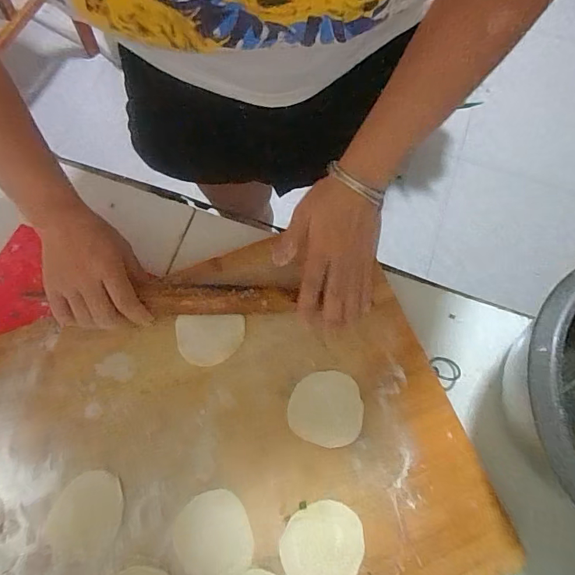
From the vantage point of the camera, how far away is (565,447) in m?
0.321

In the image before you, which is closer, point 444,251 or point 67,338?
point 67,338

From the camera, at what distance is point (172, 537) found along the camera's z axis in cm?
37.3

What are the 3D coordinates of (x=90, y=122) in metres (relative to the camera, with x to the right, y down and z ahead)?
(-0.683, -0.569, 1.413)

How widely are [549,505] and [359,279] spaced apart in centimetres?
27.1

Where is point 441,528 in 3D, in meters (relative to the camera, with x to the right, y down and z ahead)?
(0.135, 0.213, 0.388)

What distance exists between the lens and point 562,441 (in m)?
0.323

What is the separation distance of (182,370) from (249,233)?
0.175m

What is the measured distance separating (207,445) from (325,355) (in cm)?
14.1

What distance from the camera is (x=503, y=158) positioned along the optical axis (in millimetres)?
1510

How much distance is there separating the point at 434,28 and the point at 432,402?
323 millimetres

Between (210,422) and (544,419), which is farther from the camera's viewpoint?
(210,422)

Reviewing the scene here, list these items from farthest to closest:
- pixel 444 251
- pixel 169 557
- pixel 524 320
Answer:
pixel 444 251 > pixel 524 320 > pixel 169 557

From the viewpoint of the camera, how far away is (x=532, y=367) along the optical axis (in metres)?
0.347

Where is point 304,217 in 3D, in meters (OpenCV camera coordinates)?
(0.015, -0.067, 0.406)

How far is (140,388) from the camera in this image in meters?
0.408

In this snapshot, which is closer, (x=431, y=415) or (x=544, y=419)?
(x=544, y=419)

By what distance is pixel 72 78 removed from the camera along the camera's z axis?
4.497ft

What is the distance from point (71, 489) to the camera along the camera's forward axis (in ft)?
1.237

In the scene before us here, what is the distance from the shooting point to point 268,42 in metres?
0.300

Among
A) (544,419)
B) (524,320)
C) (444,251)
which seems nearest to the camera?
(544,419)

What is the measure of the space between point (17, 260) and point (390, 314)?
412 mm

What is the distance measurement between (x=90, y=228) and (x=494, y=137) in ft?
5.094
